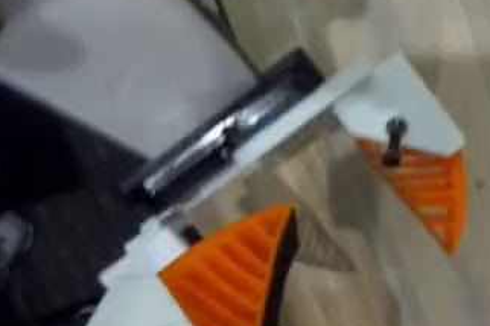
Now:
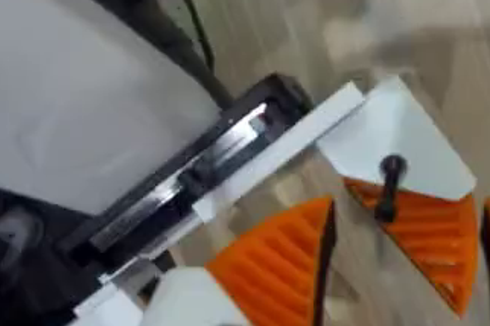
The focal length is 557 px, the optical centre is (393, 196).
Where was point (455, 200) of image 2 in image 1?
[447, 156]
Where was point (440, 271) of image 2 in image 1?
[435, 220]
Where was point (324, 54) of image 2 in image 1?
[328, 48]
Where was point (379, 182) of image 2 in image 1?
[384, 138]
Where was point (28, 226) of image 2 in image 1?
[18, 229]
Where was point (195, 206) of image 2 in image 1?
[234, 155]
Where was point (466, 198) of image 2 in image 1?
[456, 155]
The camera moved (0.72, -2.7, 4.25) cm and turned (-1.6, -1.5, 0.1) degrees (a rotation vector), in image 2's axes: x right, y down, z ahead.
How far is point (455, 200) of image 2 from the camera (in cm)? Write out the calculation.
Match in image 1: (447, 156)
Lens distortion: small
Corrected for the turn = (447, 156) rotated by (1.6, 1.5, -0.1) degrees = (462, 140)
Shift in y = 140 - 200 = -60 px
Pixels from centre = 140 - 196 = -56 px
Depth = (focal length * move down - pixels from centre * move ahead) / shift = (557 * (-2.7) - (-56) * 4.25) / (-60) = (-1503.9 - (-238)) / (-60) = -1265.9 / (-60) = 21.1 cm
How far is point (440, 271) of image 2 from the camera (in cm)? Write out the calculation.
Match in image 1: (435, 220)
Lens distortion: small
Corrected for the turn = (435, 220) rotated by (1.6, 1.5, -0.1) degrees = (450, 204)
Shift in y = 204 - 271 = -67 px
Pixels from centre = 204 - 196 = 8 px
Depth = (focal length * move down - pixels from centre * move ahead) / shift = (557 * (-2.7) - 8 * 4.25) / (-67) = (-1503.9 - 34) / (-67) = -1537.9 / (-67) = 23.0 cm
